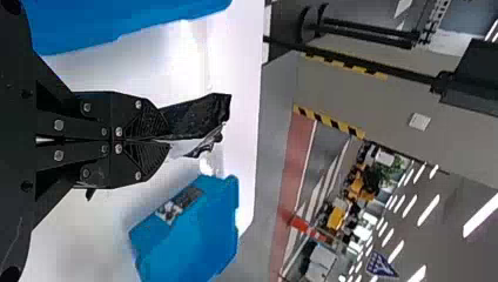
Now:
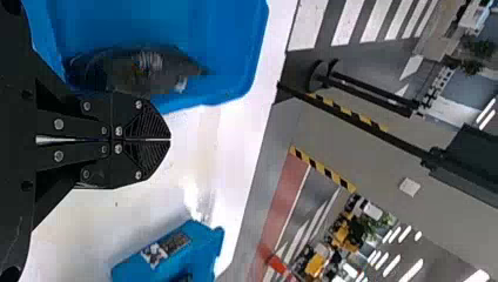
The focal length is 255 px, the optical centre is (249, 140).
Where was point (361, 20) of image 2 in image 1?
out of view
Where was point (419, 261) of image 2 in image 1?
[436, 197]
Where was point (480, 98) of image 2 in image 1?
[483, 22]
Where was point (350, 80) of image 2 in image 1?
[343, 24]
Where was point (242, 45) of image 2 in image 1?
out of view
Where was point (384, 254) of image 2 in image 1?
[401, 197]
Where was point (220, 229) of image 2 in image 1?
[232, 178]
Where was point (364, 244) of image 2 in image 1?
[380, 192]
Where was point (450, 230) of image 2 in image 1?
[466, 157]
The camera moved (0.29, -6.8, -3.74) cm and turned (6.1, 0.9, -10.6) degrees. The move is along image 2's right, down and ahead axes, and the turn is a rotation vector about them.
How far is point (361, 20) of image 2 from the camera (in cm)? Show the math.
Same point in image 1: out of view, so can't triangulate
Depth: about 261.8 cm
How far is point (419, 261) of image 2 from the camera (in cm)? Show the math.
Same point in image 1: (436, 197)
Lens distortion: small
Corrected for the turn = (436, 197) rotated by (-6.1, -0.9, 10.6) degrees = (420, 260)
Parallax in x = 420 - 419 = 1 px, too small to triangulate
Depth: about 590.7 cm
